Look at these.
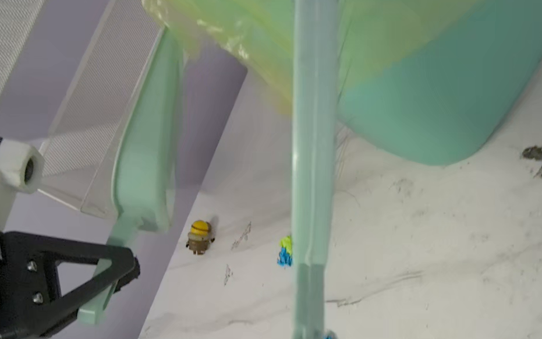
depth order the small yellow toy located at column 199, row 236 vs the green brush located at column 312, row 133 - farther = The small yellow toy
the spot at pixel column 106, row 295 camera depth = 287 mm
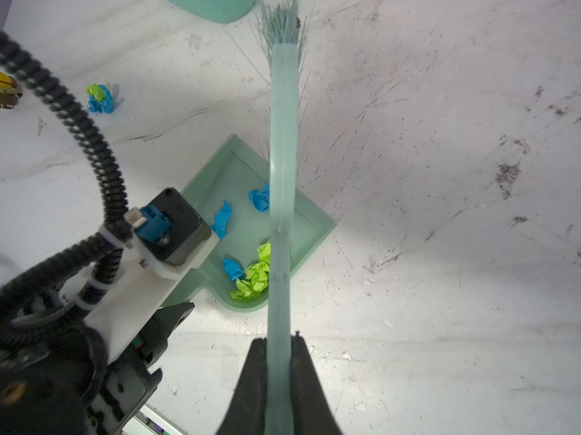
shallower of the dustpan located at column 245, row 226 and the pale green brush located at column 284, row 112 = The pale green brush
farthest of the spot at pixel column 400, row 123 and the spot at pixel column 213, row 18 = The spot at pixel column 213, row 18
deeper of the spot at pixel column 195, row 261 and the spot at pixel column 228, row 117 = The spot at pixel column 228, row 117
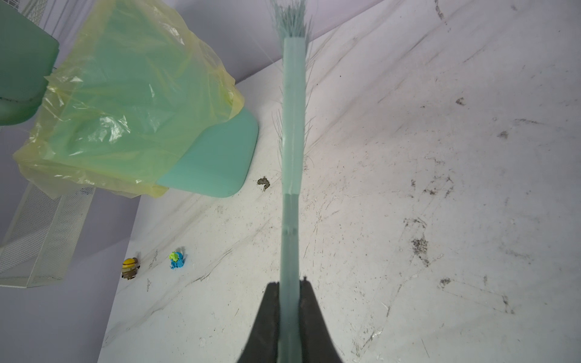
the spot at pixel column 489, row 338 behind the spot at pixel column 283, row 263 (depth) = 92 mm
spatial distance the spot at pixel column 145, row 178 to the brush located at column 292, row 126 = 277 mm
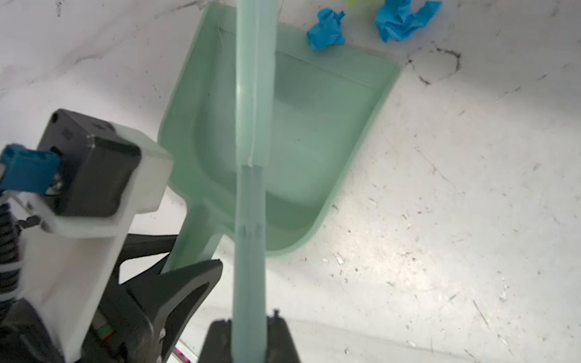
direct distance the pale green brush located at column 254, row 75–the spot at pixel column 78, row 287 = 118 mm
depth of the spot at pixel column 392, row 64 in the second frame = 239 mm
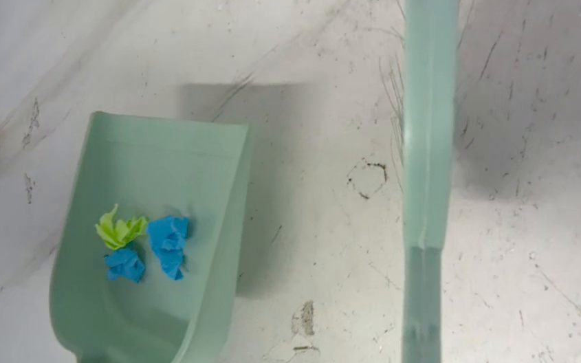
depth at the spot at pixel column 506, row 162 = 196 mm
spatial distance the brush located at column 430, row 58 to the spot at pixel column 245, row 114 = 237 mm
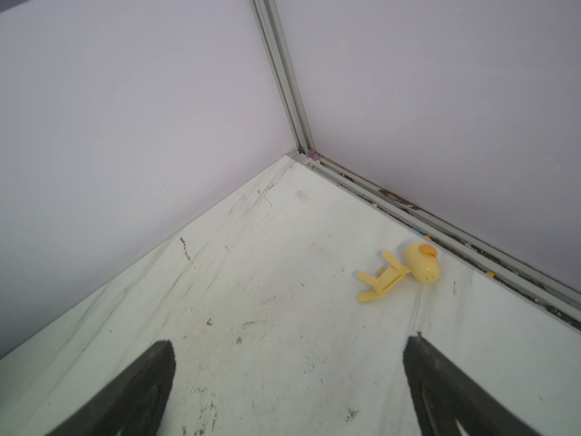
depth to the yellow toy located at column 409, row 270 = 279 mm
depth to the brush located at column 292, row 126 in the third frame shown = 90 mm
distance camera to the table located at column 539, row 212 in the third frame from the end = 188 mm
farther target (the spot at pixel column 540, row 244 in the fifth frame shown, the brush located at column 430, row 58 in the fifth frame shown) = The spot at pixel column 540, row 244 in the fifth frame shown
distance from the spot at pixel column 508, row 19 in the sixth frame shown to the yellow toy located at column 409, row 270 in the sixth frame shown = 224 mm
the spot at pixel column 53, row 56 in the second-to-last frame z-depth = 483 mm
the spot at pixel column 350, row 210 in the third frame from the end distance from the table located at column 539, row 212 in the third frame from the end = 90 mm
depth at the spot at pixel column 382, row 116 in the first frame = 312 mm
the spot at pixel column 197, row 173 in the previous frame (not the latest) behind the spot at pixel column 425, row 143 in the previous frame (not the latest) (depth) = 203 mm
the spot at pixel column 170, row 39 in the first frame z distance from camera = 300 mm
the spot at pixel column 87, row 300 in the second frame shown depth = 112 mm
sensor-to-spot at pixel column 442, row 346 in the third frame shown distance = 194 mm
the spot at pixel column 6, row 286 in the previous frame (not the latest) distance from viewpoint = 527 mm
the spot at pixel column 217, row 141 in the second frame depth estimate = 275 mm
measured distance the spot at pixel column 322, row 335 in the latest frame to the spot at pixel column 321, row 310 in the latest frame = 27 mm
